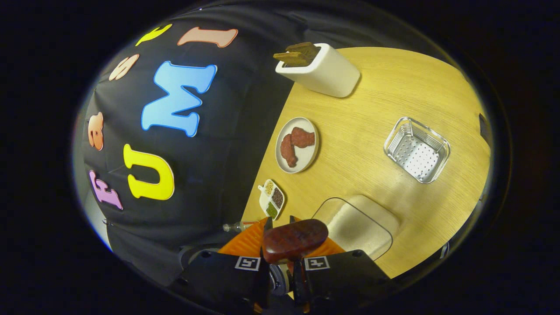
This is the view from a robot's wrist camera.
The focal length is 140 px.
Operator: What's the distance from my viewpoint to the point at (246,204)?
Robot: 79.4 centimetres.
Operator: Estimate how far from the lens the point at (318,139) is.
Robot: 39.4 centimetres.
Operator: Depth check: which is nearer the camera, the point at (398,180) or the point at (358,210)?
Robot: The point at (398,180).
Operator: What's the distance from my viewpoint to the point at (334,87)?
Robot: 28.0 centimetres.
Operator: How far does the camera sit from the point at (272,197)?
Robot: 53.2 centimetres.
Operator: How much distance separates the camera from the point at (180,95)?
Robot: 41.2 centimetres.
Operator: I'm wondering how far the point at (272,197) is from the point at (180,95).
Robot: 62.5 centimetres.
